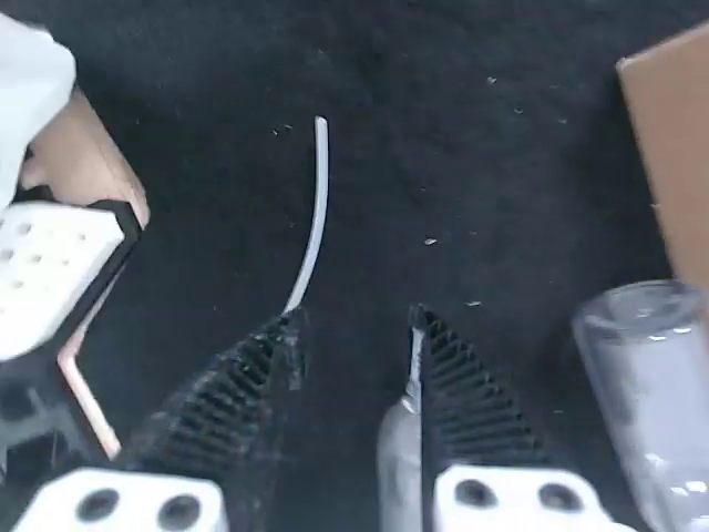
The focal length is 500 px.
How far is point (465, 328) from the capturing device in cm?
18.2

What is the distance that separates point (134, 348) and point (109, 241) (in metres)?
0.040

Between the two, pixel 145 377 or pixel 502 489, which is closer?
pixel 502 489

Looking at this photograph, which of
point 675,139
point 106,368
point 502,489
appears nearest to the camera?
point 502,489

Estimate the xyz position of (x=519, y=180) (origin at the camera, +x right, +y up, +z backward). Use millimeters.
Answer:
(59, 28, -173)

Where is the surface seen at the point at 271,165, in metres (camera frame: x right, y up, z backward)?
(-0.026, 0.032, -0.171)

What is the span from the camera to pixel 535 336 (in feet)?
0.599

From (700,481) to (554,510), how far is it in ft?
0.444

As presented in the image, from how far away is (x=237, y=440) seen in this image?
9.0 cm

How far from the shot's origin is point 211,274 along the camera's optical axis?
17.7cm

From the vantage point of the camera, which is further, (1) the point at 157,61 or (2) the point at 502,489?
(1) the point at 157,61

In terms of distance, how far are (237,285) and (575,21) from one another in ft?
0.470

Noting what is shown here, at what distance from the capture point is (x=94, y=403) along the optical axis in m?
0.186

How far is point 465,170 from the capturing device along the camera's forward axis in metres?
0.172

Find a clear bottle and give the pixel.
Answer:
(648, 378)

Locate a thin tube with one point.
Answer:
[318, 200]

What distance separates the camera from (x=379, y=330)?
0.595 ft

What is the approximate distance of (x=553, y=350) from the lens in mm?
184

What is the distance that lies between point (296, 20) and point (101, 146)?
3.05 inches
